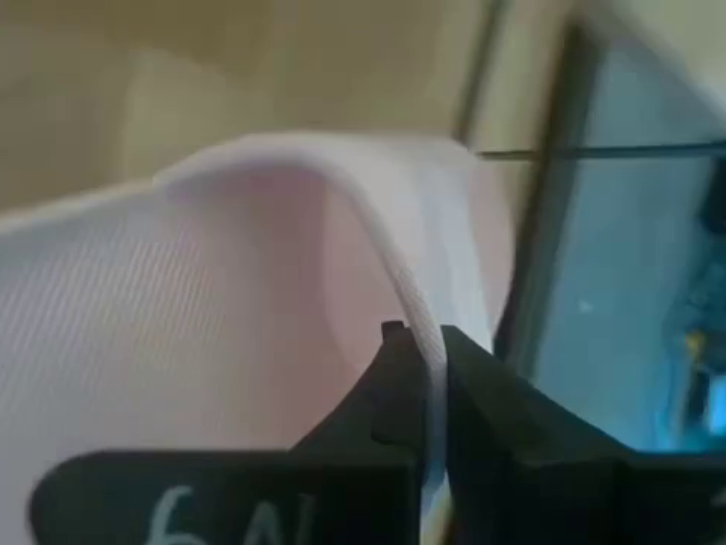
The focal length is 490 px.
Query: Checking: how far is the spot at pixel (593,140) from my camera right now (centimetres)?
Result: about 33.1 cm
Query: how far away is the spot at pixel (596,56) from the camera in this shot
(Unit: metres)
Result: about 0.318 m
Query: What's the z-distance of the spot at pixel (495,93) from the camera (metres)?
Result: about 0.280 m
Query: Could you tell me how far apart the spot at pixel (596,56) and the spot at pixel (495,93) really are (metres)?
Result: about 0.095 m
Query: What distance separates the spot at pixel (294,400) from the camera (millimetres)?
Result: about 145 mm
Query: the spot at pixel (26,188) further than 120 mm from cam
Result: yes
